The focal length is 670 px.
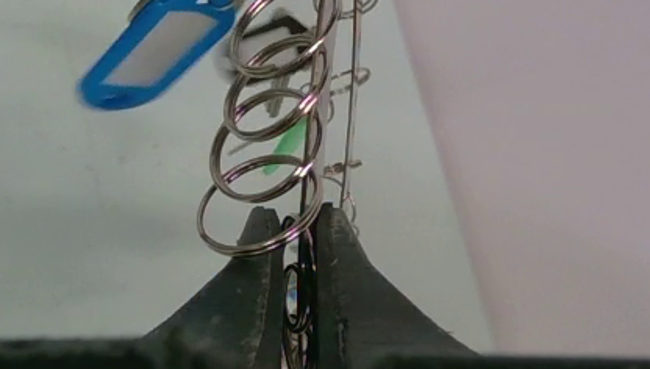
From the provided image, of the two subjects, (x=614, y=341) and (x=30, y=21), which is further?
(x=614, y=341)

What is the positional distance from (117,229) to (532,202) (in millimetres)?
401

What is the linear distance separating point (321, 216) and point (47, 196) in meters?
0.289

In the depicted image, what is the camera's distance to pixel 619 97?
0.592 m

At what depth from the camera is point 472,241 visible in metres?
0.685

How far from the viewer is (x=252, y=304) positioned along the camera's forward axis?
9.0 cm

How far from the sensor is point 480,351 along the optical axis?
23.70 inches

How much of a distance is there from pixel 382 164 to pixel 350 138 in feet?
0.179

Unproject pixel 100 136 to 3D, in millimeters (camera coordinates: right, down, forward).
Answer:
(-140, -30, 414)

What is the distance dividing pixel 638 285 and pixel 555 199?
3.97 inches

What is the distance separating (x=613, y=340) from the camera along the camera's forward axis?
0.596 m

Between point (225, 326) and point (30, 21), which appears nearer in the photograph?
point (225, 326)

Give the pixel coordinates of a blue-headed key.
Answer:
(157, 47)

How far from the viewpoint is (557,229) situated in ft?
2.065

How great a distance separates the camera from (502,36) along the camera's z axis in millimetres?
665

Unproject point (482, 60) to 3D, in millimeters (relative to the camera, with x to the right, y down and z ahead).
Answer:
(158, -126, 679)

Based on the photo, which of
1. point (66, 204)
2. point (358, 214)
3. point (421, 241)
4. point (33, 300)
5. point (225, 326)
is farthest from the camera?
point (421, 241)

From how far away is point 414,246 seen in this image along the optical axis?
0.620 m
